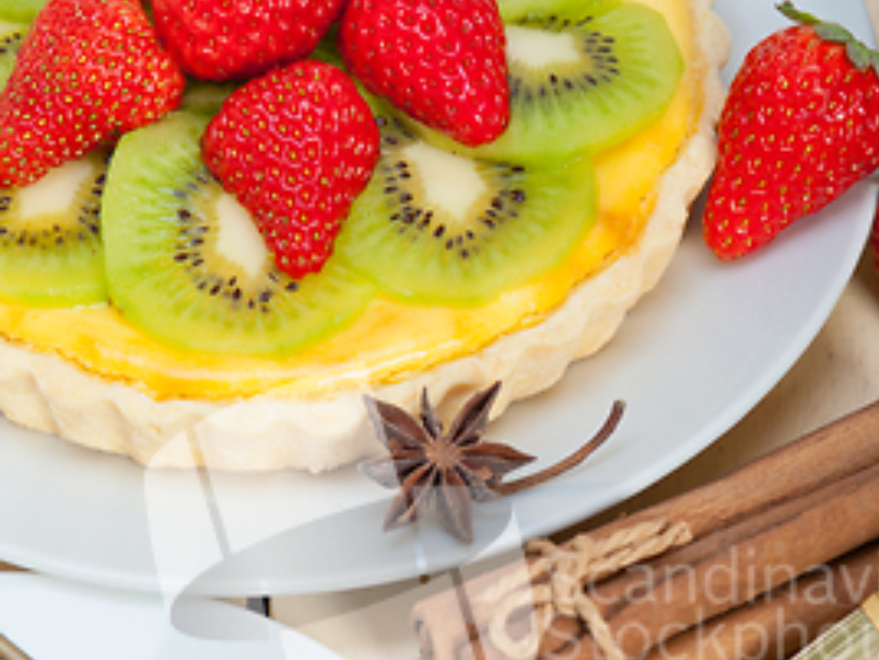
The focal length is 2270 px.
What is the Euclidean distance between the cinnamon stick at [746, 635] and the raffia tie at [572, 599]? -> Around 2.4 cm.
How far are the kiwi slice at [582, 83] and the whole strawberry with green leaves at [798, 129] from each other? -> Around 3.3 cm.
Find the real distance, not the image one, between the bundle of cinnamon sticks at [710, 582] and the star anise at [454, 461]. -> Around 3.7 cm.
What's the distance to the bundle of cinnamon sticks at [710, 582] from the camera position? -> Around 29.3 cm.
